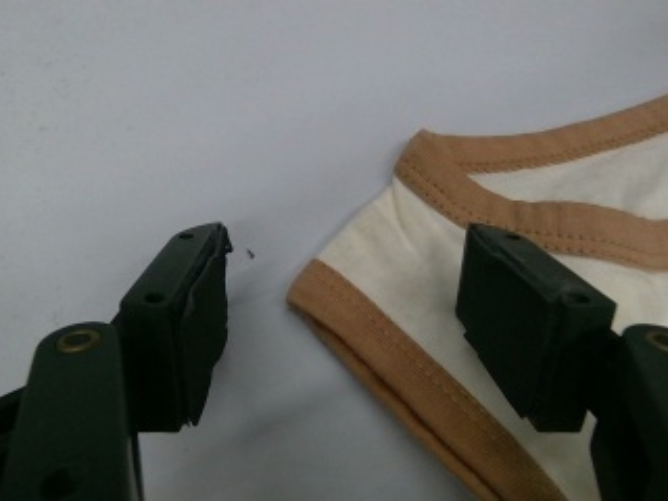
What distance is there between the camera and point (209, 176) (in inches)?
4.66

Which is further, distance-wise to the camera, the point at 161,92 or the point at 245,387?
the point at 161,92

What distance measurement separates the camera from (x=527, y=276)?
0.253 feet

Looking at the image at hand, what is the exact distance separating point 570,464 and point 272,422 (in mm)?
58

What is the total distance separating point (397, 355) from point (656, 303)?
0.056m

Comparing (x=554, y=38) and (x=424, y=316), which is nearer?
(x=424, y=316)

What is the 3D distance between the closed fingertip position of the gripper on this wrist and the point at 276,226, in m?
0.023

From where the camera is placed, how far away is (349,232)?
114 millimetres

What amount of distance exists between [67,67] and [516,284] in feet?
0.451

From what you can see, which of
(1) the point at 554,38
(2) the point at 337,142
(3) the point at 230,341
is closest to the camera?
(3) the point at 230,341

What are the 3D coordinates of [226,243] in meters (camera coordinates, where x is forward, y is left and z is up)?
(0.107, 0.026, 0.002)

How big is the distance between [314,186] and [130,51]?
2.92 inches

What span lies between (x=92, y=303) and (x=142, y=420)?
44mm

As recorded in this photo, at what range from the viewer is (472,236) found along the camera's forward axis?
0.298ft

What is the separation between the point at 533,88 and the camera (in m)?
0.138

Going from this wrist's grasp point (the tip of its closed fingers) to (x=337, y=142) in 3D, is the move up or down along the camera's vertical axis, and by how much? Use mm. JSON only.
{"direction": "up", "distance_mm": 36}

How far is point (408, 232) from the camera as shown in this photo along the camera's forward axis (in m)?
0.116

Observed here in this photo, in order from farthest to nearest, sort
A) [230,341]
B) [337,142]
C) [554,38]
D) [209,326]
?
[554,38], [337,142], [230,341], [209,326]

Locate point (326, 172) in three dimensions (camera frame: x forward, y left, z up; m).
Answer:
(0.121, 0.002, 0.021)

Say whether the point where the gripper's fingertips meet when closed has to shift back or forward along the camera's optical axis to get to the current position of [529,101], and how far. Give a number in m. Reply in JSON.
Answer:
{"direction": "forward", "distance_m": 0.023}

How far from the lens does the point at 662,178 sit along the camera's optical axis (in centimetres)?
12.8

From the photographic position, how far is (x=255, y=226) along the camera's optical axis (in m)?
0.113

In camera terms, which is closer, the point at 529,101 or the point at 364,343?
the point at 364,343

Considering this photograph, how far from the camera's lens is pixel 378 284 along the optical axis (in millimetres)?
110

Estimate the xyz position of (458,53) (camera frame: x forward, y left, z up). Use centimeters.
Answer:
(14.2, -3.8, 6.1)

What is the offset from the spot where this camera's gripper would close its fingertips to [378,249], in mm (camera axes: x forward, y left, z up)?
(0, -7, 7)
